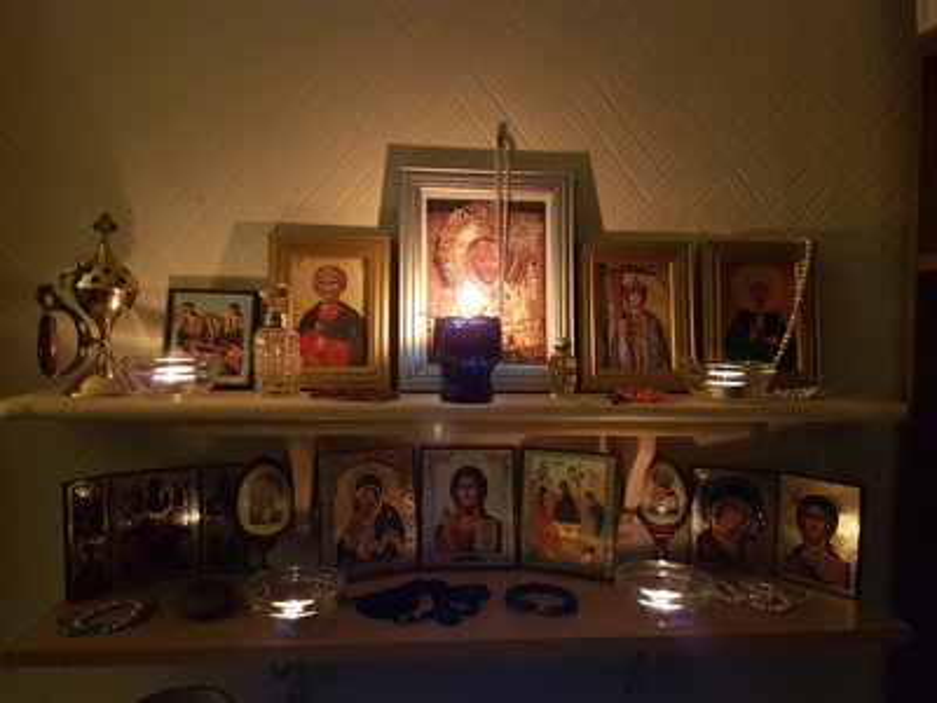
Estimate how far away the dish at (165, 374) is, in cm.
67.1
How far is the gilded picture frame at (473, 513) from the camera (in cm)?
80.9
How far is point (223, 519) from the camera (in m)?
0.766
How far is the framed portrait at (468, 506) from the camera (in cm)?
80.9
